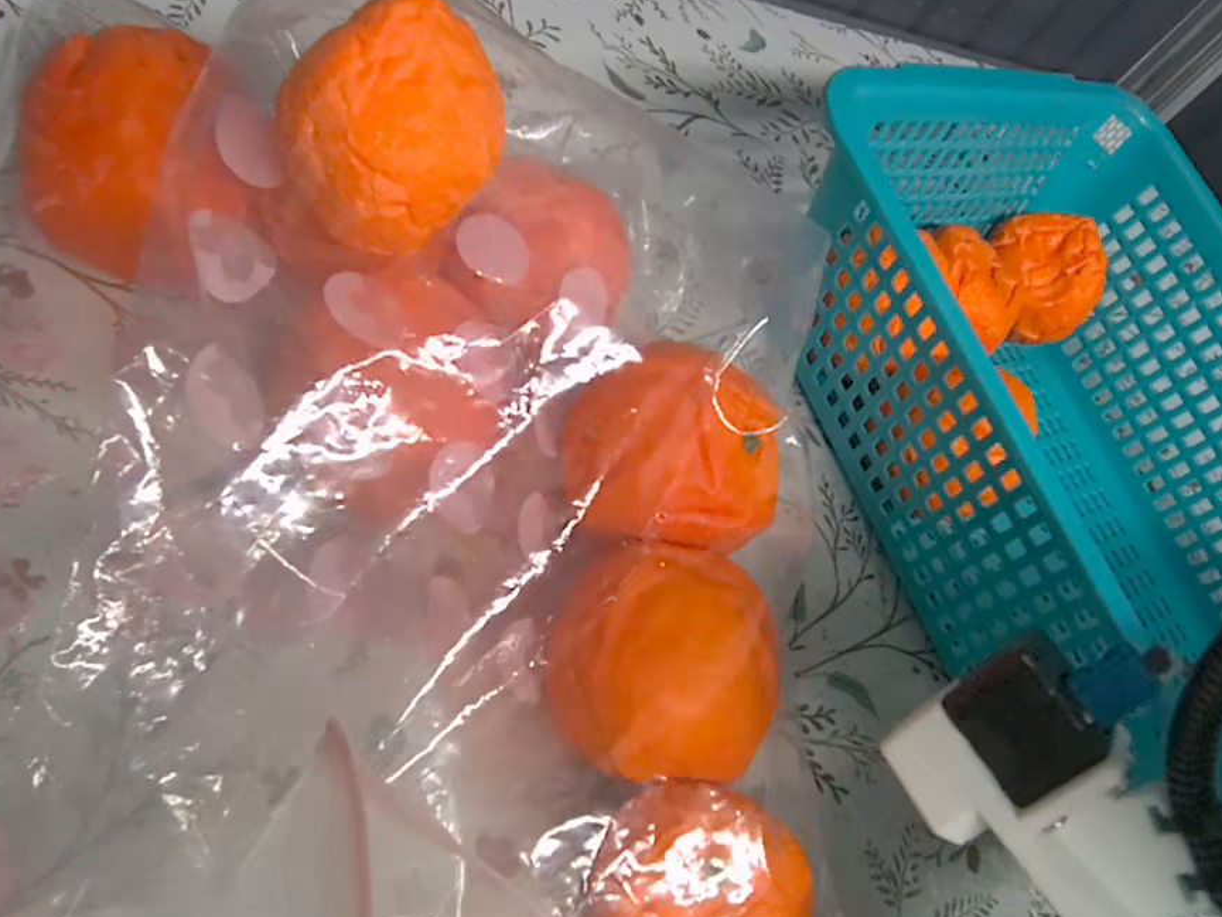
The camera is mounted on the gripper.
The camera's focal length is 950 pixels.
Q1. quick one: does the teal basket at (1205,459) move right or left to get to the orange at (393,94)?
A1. left

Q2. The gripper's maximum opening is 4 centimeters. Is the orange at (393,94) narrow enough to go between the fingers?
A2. no

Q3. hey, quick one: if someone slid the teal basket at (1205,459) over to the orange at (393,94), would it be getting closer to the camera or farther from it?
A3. closer

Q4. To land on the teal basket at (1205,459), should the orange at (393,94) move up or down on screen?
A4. down

